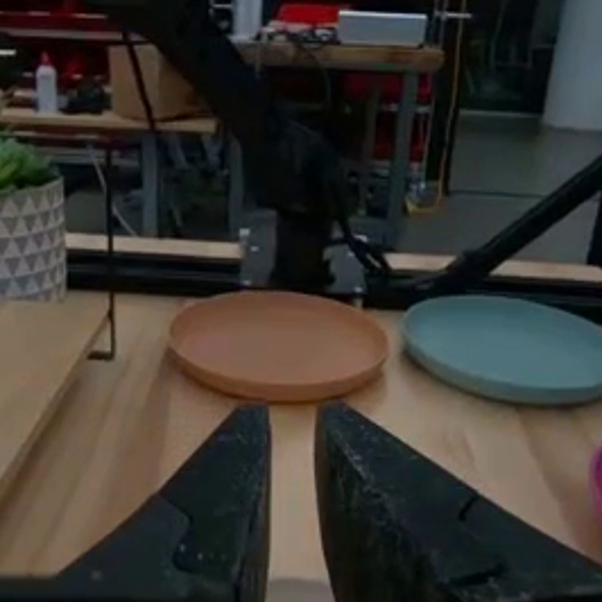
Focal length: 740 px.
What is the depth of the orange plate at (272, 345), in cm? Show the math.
Real size ≈ 18.4 cm
Edge pixels: (170, 347), (388, 347)
Apparent size = 388 - 170 = 218 px
Distance = focal length * real size / apparent size = 740 * 18.4 / 218 = 62.5 cm
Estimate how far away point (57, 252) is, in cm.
66.0
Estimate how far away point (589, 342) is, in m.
0.633
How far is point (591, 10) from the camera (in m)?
4.563
